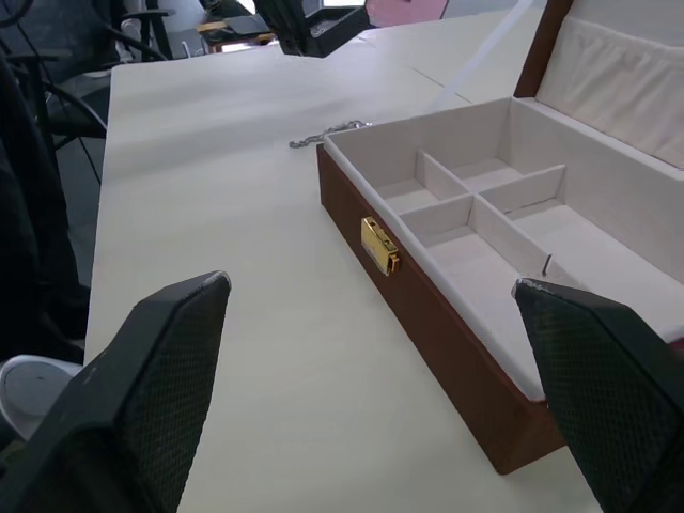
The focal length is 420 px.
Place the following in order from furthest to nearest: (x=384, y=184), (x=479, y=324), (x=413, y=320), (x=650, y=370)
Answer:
1. (x=384, y=184)
2. (x=413, y=320)
3. (x=479, y=324)
4. (x=650, y=370)

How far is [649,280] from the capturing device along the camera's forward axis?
239 millimetres

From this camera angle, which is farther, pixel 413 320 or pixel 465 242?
pixel 465 242

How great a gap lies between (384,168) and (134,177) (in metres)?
0.22

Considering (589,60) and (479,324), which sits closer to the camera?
(479,324)

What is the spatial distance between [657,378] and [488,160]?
1.030 ft

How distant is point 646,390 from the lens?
0.06 metres

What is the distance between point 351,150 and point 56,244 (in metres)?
0.85

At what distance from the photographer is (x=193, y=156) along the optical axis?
0.40m

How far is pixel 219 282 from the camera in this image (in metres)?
0.09

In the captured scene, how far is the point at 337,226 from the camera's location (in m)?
0.30

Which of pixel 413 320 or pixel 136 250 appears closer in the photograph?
pixel 413 320

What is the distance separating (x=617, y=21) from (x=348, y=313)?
0.27 m

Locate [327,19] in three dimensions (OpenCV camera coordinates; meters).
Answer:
(-0.012, -0.230, 0.396)

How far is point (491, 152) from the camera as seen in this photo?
1.139 ft

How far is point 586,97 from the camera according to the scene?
0.30m

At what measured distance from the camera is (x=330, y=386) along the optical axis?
20.6cm

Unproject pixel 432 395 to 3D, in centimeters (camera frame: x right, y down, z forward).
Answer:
(4.4, 6.6, 20.1)

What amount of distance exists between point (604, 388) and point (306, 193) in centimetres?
28.9

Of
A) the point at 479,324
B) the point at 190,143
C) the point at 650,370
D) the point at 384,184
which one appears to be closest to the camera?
the point at 650,370

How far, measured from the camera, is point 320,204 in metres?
0.33

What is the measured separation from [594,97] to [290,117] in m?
0.29

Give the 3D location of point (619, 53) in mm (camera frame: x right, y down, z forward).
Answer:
(187, -138, 274)
